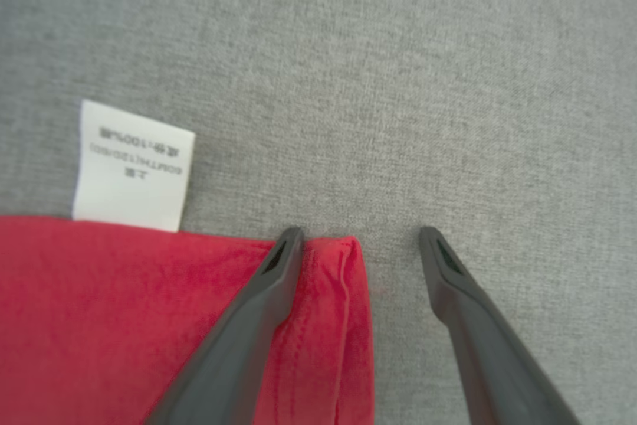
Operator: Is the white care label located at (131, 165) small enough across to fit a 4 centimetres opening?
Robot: yes
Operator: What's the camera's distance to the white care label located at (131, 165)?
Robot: That's 7.9 centimetres.
